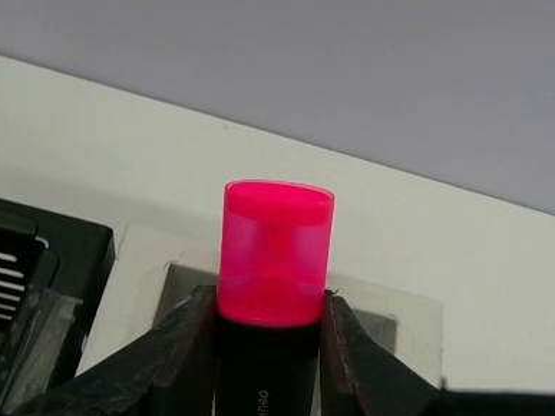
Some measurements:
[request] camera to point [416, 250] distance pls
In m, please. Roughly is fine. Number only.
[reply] 0.35
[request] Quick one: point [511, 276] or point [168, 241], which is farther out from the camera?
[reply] point [511, 276]
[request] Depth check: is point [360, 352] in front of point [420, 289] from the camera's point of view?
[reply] Yes.
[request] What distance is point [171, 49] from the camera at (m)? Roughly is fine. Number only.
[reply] 0.33
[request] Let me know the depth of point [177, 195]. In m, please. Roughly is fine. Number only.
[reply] 0.34
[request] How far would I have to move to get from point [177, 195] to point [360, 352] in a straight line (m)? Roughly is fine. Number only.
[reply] 0.25
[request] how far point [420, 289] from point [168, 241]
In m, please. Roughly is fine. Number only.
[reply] 0.21
